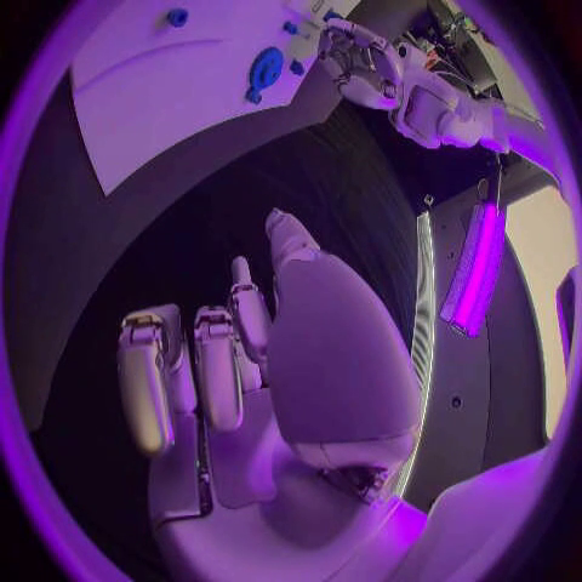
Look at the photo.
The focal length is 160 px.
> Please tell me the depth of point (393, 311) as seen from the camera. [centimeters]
120.4cm
